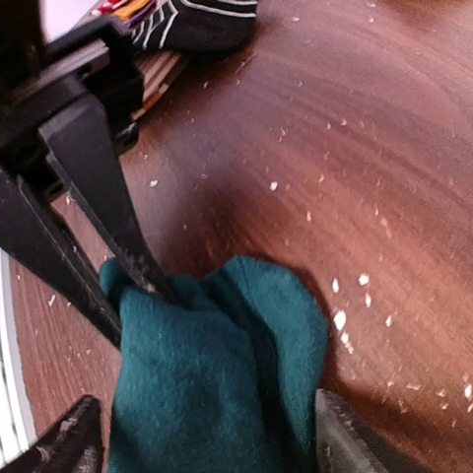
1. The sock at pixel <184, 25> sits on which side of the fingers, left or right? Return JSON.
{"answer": "left"}
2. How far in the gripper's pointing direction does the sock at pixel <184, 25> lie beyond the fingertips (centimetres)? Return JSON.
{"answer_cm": 16.0}
